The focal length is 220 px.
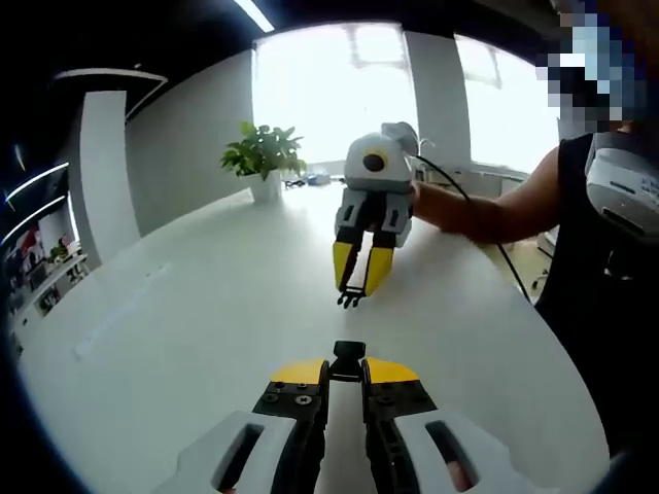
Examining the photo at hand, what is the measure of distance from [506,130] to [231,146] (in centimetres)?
274.2

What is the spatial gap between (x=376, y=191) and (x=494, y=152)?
8.475 ft

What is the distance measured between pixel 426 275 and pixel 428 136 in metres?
2.210

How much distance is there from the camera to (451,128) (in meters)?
1.779

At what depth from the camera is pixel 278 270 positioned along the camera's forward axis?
11.78 inches

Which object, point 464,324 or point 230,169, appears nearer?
point 464,324

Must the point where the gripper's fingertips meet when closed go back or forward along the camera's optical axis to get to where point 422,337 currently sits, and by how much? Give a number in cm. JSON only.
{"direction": "forward", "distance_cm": 4.5}

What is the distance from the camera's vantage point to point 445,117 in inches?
68.43

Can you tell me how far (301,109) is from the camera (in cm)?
193.3

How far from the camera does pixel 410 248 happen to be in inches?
12.88

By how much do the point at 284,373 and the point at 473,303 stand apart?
0.198 m

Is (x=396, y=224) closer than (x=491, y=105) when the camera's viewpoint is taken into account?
Yes

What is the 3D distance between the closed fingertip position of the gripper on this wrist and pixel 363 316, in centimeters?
8.2

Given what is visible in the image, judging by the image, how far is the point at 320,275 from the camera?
0.278 m

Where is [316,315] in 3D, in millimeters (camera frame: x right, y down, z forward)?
(-22, 55, 209)

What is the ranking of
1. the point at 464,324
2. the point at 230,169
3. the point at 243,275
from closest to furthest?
the point at 464,324
the point at 243,275
the point at 230,169

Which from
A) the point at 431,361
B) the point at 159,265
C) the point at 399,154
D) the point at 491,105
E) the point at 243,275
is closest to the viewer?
the point at 431,361

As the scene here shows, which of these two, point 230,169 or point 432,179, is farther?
point 432,179

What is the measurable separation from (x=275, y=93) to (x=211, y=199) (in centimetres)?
146.5

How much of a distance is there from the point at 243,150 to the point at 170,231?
440 millimetres

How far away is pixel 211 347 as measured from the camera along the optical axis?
0.556 ft

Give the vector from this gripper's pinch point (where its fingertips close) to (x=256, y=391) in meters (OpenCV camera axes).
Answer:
(-0.058, 0.047, 0.007)

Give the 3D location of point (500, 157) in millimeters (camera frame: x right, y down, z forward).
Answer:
(1867, -1171, 1806)

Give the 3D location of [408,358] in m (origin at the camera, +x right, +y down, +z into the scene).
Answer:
(0.053, 0.077, 0.151)

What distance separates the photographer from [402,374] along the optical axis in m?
0.082

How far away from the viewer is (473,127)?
5.654 ft

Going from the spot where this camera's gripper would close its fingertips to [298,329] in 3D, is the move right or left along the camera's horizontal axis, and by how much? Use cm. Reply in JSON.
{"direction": "left", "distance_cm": 3.6}
